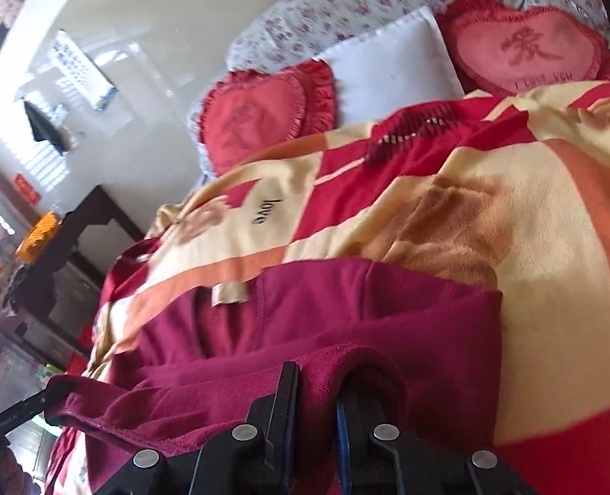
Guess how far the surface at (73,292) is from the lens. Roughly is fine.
1989 mm.

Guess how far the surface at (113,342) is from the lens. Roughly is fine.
461 mm.

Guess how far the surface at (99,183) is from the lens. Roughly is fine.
1575 mm.

